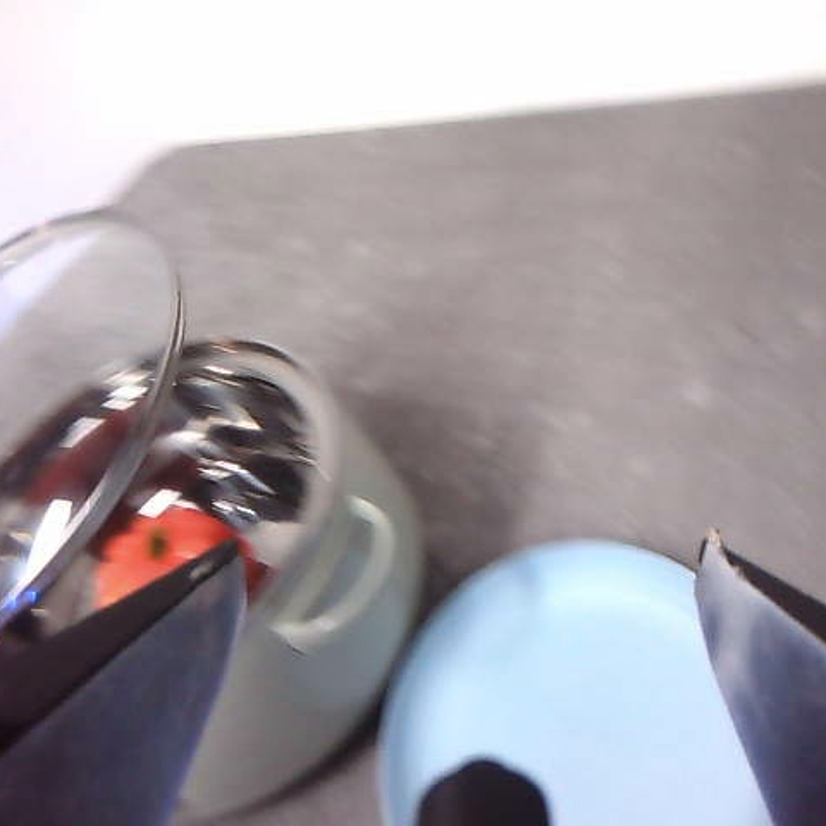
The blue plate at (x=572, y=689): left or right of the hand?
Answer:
right
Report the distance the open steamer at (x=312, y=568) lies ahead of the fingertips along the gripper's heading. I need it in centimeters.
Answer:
19.0
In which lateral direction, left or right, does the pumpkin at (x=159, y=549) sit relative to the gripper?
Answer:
left
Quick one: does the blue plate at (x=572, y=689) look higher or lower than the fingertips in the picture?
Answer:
lower
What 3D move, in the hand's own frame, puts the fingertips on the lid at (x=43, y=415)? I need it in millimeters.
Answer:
253 left, then 98 down, then 315 forward
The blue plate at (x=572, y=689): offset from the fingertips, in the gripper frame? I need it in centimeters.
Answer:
5.3 right, then 20.7 down, then 20.7 forward
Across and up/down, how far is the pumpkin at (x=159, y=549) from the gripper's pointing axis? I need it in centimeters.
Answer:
16.6 left, then 14.8 down
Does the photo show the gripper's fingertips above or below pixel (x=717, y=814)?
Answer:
above
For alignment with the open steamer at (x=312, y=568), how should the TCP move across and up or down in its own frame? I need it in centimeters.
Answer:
7.2 left, then 12.4 down
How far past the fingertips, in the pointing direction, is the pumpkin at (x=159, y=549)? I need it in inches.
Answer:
9.7
